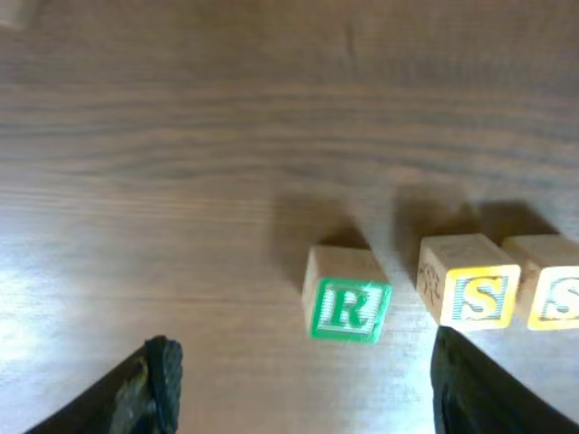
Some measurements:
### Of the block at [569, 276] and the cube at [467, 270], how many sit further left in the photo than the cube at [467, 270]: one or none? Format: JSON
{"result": "none"}

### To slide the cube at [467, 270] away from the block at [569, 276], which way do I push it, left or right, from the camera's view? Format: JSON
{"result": "left"}

